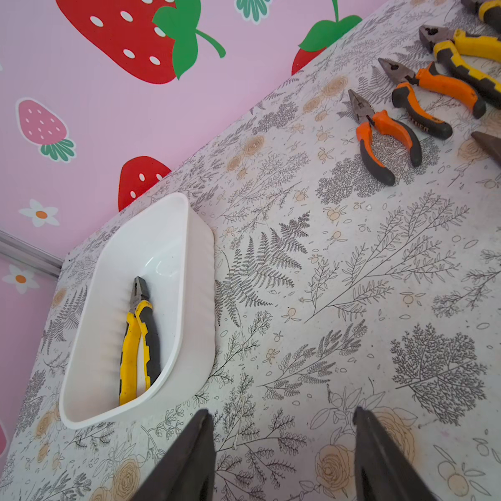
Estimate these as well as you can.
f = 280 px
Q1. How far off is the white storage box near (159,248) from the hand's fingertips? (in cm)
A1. 37.6 cm

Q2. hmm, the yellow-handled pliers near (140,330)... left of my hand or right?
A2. left

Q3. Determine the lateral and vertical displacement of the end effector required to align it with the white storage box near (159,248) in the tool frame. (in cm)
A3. 19.2 cm left; 8.3 cm down

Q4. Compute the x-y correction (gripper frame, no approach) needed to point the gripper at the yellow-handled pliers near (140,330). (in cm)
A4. 18.0 cm left; 13.3 cm down

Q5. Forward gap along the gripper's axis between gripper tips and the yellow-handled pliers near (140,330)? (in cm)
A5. 20.2 cm

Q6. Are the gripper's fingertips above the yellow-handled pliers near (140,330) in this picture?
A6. no

